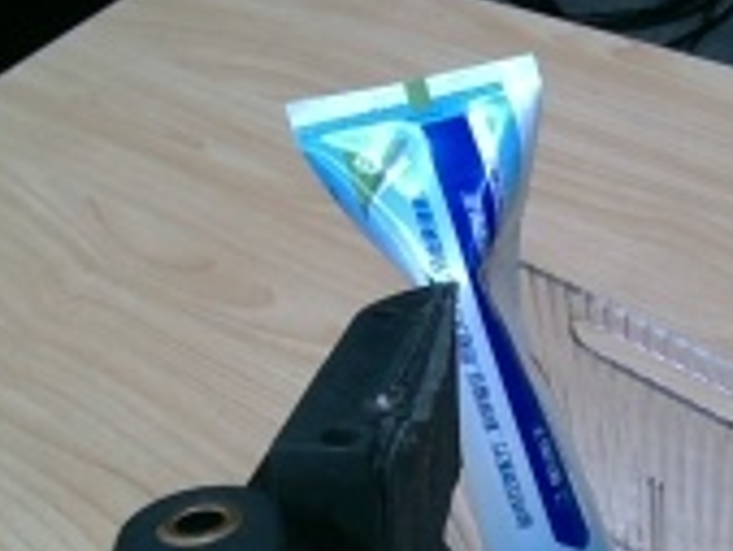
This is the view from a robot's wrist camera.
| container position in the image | <683, 396> |
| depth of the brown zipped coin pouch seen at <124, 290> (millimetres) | not in frame |
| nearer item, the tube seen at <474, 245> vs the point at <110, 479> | tube seen at <474, 245> |
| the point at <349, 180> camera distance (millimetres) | 224 |
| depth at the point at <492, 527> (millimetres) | 214 |
